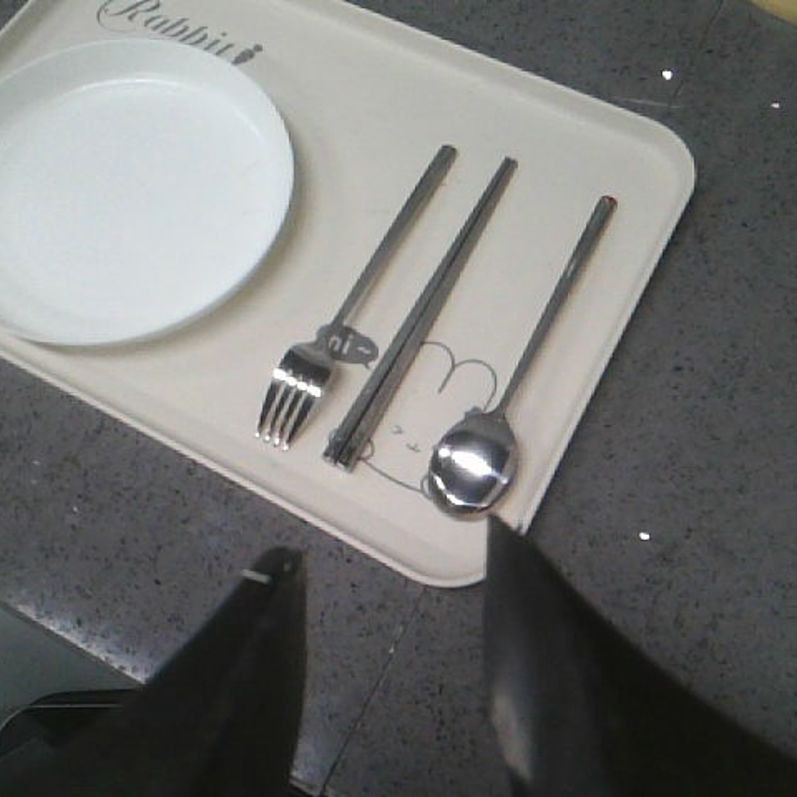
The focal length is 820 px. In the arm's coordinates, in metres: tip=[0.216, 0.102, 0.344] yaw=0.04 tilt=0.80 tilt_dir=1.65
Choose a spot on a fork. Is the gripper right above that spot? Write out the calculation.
Fork: at (301, 374)
Where the gripper would land: (429, 711)
Offset right in the picture ≈ -0.052 m
Offset up in the picture ≈ 0.140 m
Picture right, in the arm's axes = (cos(yaw), sin(yaw)) = (cos(0.04), sin(0.04)) = (0.999, 0.040)
Picture up, in the arm's axes = (-sin(yaw), cos(yaw)) = (-0.040, 0.999)
Move = offset right * picture right + offset up * picture up = -0.052 * (0.999, 0.040) + 0.140 * (-0.040, 0.999) = (-0.058, 0.138) m
New position = tip + move = (0.216, 0.102) + (-0.058, 0.138) = (0.158, 0.240) m
Distance to move = sqrt((-0.058)^2 + 0.138^2) = 0.150 m
Lined up (within 0.02 m)? 0.150 >= 0.02, so no
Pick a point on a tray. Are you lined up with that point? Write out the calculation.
Tray: at (372, 92)
Where the gripper would land: (429, 711)
Offset right in the picture ≈ -0.020 m
Offset up in the picture ≈ 0.312 m
Picture right, in the arm's axes = (cos(yaw), sin(yaw)) = (cos(0.04), sin(0.04)) = (0.999, 0.040)
Picture up, in the arm's axes = (-sin(yaw), cos(yaw)) = (-0.040, 0.999)
Move = offset right * picture right + offset up * picture up = -0.020 * (0.999, 0.040) + 0.312 * (-0.040, 0.999) = (-0.032, 0.311) m
New position = tip + move = (0.216, 0.102) + (-0.032, 0.311) = (0.184, 0.413) m
Distance to move = sqrt((-0.032)^2 + 0.311^2) = 0.313 m
Lined up (within 0.02 m)? 0.313 >= 0.02, so no
